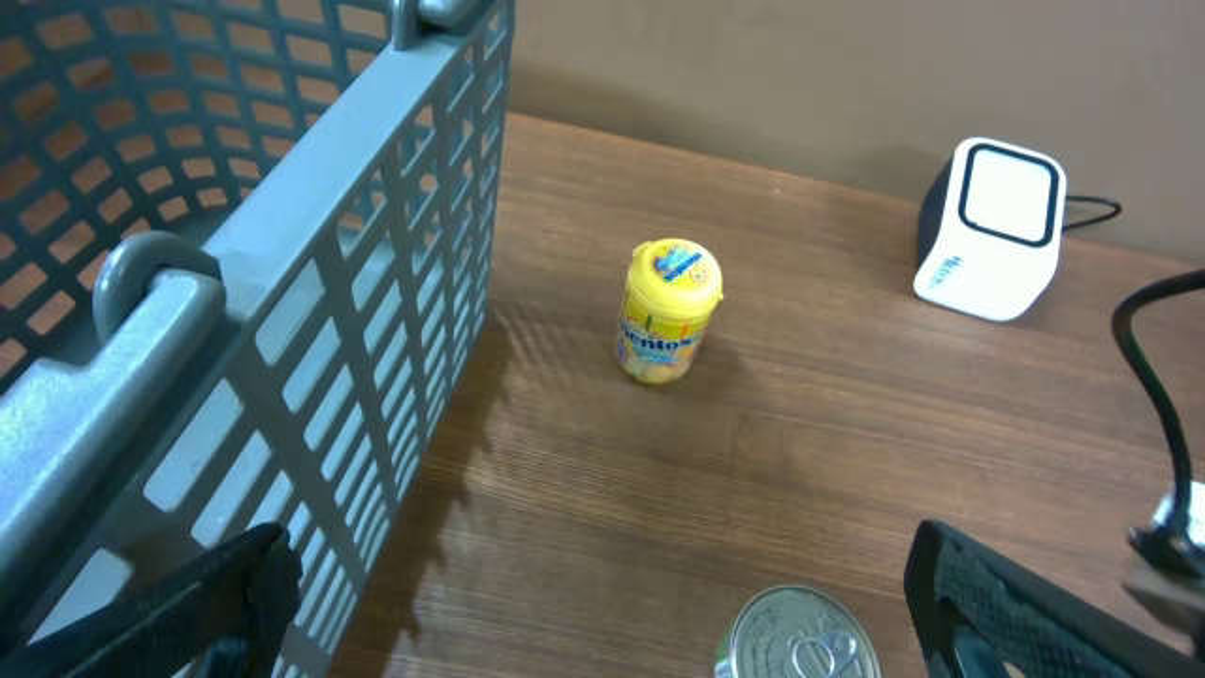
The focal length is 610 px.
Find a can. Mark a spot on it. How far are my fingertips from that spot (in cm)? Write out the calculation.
Where the fingertips would meet: at (596, 556), depth: about 9.5 cm
Can: at (797, 637), depth: about 30.3 cm
Forward = object depth - fingertip depth = 30.3 - 9.5 = 20.8 cm
Right of the fingertips: about 9.8 cm
Down from the fingertips: about 11.5 cm
Total distance = sqrt(forward^2 + right^2 + down^2) = sqrt(20.8^2 + 9.8^2 + 11.5^2) = 25.7 cm
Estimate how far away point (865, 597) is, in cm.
35.0
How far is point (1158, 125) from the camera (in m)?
0.498
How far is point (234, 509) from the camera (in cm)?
14.2
